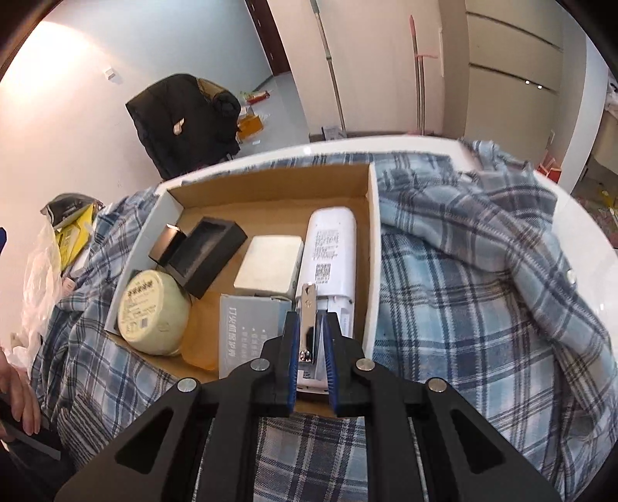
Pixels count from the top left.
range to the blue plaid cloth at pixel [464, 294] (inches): 5.9
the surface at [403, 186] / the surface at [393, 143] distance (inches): 4.0
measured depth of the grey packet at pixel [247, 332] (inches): 5.5
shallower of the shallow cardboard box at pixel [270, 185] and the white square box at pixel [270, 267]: white square box
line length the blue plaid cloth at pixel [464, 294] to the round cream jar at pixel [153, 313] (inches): 9.2
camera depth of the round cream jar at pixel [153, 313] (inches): 5.8
